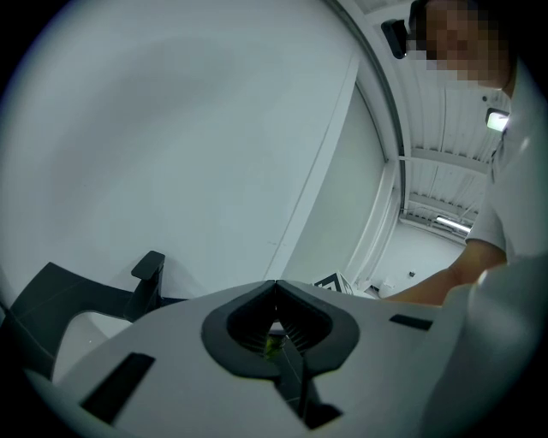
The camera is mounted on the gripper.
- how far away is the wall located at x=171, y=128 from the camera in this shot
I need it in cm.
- 21.3 centimetres
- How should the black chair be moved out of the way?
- Hold it by its frame and roll or lift it slowly, keeping it clear of the wall and the person.
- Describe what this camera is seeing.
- The view is a tilted, wide-angle look at a bright room with large pale walls and a white ribbed ceiling with lights. A dark gripper is at the bottom, with part of a black chair on the left. A person in a light-coloured top is on the right, with the face blurred out.
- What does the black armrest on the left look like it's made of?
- Probably hard plastic
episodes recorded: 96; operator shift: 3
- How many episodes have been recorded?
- 96 episodes
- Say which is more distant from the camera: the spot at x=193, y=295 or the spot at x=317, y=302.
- the spot at x=193, y=295
